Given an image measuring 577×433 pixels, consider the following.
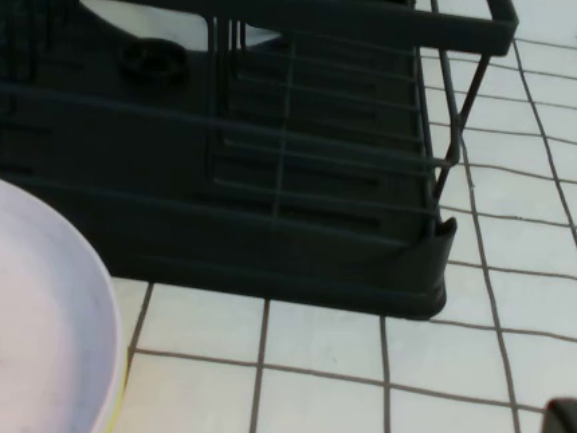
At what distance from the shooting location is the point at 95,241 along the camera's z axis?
34.7 centimetres

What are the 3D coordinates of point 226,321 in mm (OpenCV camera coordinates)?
(-26, 44, 337)

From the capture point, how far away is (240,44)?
48.3 cm

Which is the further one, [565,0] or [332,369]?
[565,0]

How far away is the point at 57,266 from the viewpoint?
30.1 cm

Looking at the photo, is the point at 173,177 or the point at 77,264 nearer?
the point at 77,264

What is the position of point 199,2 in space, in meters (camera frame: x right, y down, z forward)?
(-0.030, -0.073, 0.275)

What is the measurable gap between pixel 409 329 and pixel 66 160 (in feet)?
0.583

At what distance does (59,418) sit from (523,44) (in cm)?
45.2

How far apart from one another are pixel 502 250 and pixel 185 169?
6.36 inches

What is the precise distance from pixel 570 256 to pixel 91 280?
0.244 meters

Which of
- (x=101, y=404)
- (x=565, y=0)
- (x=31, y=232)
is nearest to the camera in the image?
(x=101, y=404)

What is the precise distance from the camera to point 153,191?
37.5 cm

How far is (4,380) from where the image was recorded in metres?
0.272

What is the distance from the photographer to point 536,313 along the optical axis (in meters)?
0.374

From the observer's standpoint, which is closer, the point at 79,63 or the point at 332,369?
the point at 332,369

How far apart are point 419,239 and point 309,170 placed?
0.225 ft

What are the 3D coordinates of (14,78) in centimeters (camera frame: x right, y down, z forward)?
(-14.5, -7.3, 42.9)

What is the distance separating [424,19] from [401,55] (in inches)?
9.75

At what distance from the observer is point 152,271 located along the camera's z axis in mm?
348

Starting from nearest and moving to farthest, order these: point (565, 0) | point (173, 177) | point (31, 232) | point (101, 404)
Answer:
1. point (101, 404)
2. point (31, 232)
3. point (173, 177)
4. point (565, 0)

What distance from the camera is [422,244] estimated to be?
0.342 metres

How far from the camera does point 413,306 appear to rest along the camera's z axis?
13.88 inches
